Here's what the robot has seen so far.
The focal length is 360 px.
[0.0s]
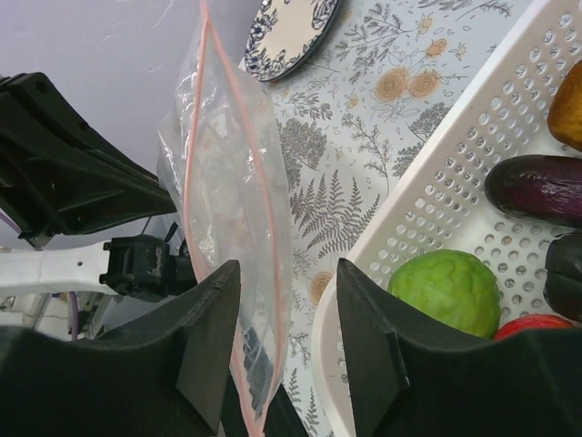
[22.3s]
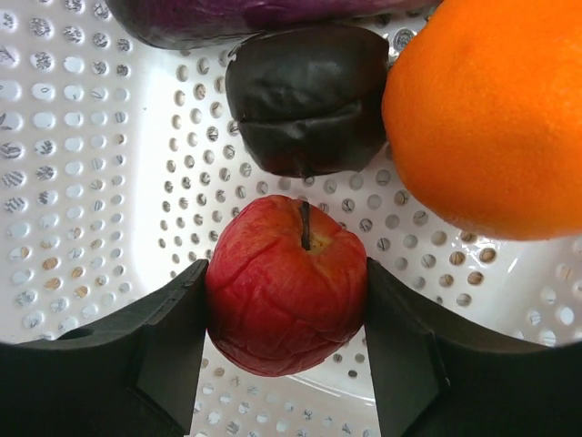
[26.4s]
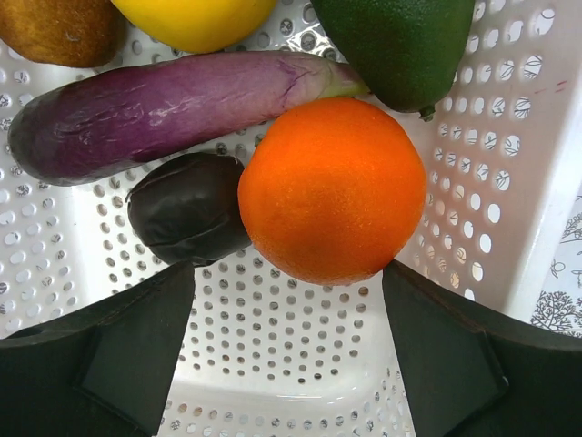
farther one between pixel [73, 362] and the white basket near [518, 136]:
the white basket near [518, 136]
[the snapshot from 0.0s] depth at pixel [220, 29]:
65.9 cm
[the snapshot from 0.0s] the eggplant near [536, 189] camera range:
22.1 cm
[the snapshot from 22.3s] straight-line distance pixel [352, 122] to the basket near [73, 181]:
13.3 cm
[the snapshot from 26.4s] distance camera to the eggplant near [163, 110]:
14.5 cm
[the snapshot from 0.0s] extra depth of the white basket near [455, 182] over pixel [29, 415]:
22.4 cm
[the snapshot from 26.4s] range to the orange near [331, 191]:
11.6 cm
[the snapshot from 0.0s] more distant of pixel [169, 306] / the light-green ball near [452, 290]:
the light-green ball near [452, 290]
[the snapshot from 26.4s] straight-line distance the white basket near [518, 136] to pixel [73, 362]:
13.2 cm
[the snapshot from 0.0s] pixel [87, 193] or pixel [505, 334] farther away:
pixel [87, 193]
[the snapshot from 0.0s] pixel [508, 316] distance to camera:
25.4 cm
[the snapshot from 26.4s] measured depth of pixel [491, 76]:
12.4 cm
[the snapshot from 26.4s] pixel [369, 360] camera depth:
23.0 cm
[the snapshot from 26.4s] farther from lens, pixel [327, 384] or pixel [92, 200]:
pixel [327, 384]
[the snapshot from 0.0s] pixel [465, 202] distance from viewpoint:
27.4 cm
